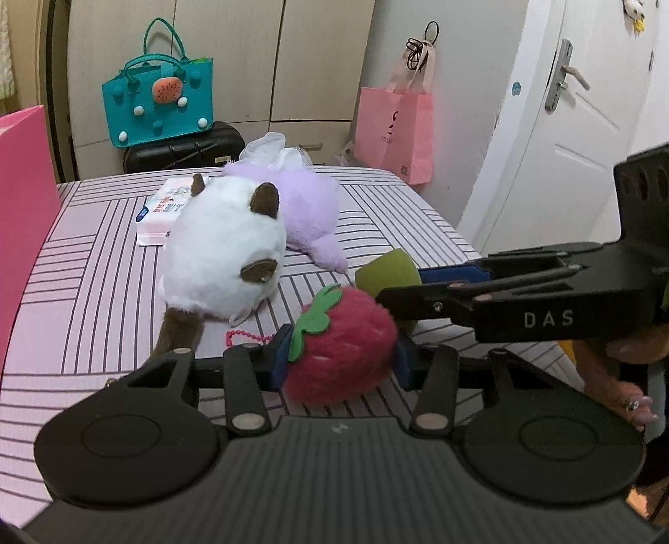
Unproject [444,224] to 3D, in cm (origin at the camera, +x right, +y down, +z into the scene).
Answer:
(11.5, -3.7, 32.3)

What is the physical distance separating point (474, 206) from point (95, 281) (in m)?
0.815

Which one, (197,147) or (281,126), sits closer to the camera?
(197,147)

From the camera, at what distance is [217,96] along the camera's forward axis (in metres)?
0.863

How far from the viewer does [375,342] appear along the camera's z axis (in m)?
0.134

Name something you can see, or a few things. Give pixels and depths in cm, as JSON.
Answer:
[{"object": "bed", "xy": [104, 268], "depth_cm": 18.1}, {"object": "strawberry", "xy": [340, 356], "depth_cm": 13.0}]

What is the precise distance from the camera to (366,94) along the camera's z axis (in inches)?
36.27

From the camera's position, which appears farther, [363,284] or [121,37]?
[121,37]

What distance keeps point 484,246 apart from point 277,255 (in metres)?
0.879

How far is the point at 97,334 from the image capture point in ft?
0.463

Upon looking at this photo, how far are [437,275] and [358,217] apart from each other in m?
0.121

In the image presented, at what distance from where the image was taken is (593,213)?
1040mm

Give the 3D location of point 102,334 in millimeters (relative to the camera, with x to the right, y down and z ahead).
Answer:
(-140, 45, 142)

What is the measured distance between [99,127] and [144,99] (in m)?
0.270

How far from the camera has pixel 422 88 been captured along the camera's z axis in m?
0.778

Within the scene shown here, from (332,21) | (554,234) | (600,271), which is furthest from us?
(554,234)

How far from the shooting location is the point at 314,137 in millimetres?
1145

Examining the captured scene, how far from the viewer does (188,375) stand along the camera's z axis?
81 mm
